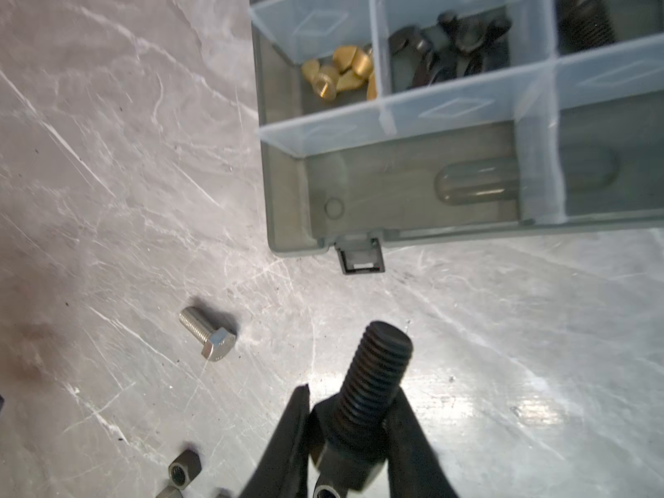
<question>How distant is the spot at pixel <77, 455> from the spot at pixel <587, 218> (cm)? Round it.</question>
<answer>52 centimeters</answer>
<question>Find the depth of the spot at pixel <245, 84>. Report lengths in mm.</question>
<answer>228 millimeters</answer>
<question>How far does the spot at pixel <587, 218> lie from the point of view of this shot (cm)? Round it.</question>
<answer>15 centimeters</answer>
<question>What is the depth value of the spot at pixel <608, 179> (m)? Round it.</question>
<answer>0.15 meters</answer>
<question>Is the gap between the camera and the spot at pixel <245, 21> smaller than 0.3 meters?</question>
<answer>Yes</answer>
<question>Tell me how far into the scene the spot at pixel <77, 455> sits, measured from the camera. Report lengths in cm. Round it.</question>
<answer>33 centimeters</answer>
